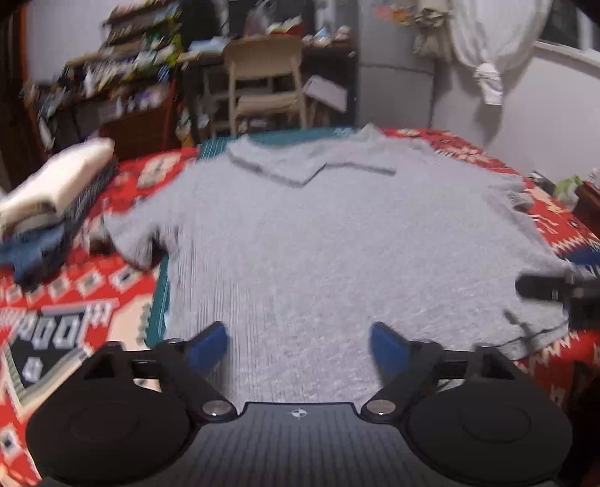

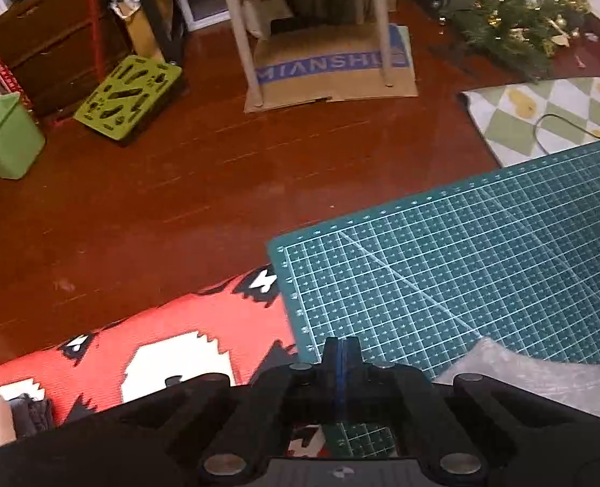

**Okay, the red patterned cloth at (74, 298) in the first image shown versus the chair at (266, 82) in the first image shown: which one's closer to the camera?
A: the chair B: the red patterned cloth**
B

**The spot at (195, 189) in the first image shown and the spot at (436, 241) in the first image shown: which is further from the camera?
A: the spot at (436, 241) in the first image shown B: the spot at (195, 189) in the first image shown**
B

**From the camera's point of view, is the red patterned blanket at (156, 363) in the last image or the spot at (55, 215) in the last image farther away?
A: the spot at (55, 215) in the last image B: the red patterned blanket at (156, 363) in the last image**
A

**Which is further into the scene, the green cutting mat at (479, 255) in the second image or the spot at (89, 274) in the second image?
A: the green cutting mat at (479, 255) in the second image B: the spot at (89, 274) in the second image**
B

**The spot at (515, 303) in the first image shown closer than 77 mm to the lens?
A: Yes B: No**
B

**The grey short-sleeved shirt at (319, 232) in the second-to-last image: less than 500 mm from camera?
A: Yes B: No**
A

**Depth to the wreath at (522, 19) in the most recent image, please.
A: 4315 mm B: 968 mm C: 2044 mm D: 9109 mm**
B

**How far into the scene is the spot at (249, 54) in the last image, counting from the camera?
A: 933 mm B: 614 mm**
A

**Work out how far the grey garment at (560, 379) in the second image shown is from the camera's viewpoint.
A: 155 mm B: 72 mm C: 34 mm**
A

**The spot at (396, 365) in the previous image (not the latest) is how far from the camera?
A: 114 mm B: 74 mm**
A

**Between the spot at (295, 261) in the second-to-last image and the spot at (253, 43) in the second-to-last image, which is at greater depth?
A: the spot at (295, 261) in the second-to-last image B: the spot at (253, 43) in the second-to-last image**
B

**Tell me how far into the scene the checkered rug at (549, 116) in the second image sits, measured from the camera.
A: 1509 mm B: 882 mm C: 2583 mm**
B

